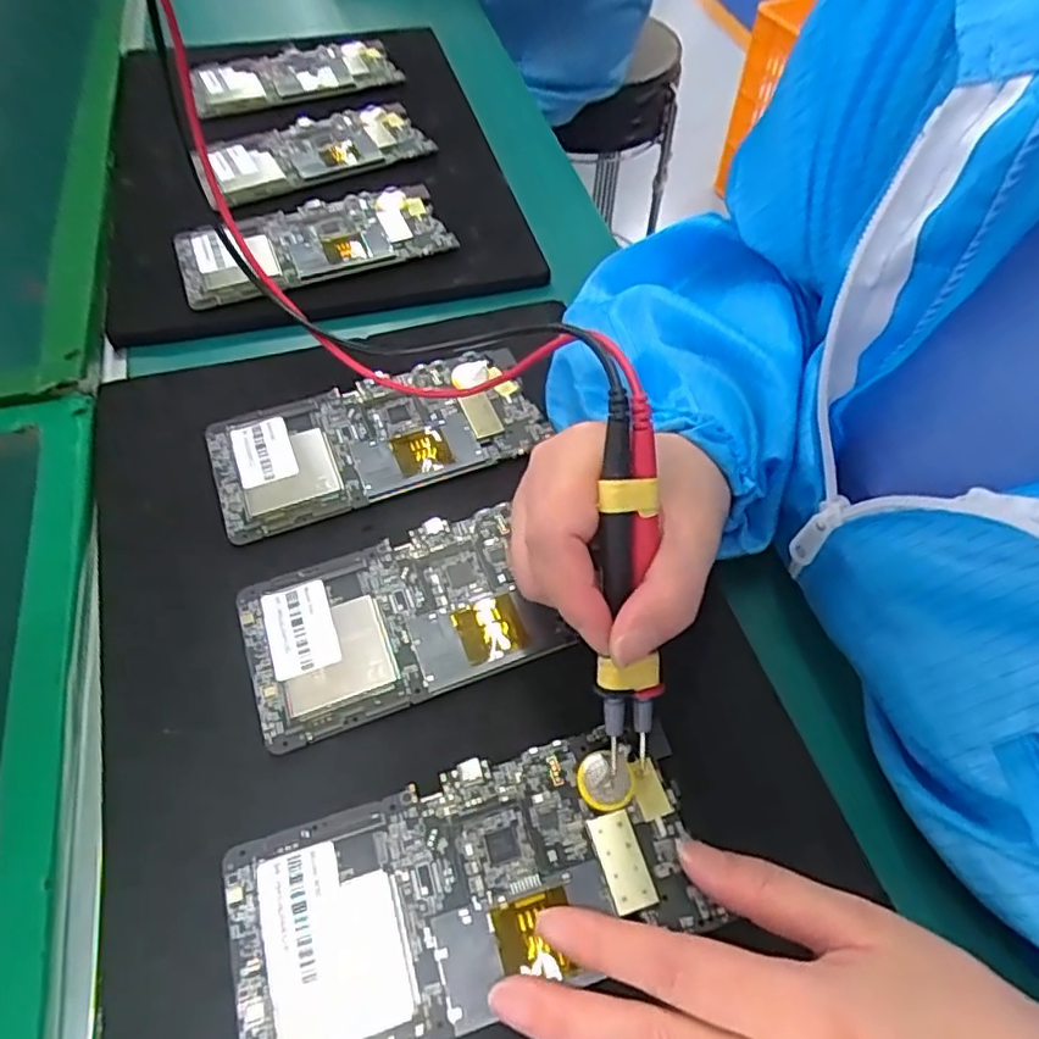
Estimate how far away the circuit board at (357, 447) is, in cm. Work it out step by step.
Endpoints: (216, 489), (524, 392)
Real span ≈ 15.6 cm
Apparent span = sqrt((524 - 216)^2 + (489 - 392)^2) = 323 px
Focal length ≈ 700 px
Distance from the camera = focal length * real span / apparent span = 700 * 15.6 / 323 = 33.8 cm
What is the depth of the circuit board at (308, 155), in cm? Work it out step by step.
Endpoints: (216, 178), (413, 124)
Real span ≈ 14.7 cm
Apparent span = sqrt((413 - 216)^2 + (178 - 124)^2) = 204 px
Distance from the camera = focal length * real span / apparent span = 700 * 14.7 / 204 = 50.4 cm
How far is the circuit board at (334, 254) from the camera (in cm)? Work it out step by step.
Endpoints: (181, 279), (437, 216)
Real span ≈ 16.4 cm
Apparent span = sqrt((437 - 181)^2 + (279 - 216)^2) = 264 px
Distance from the camera = focal length * real span / apparent span = 700 * 16.4 / 264 = 43.5 cm
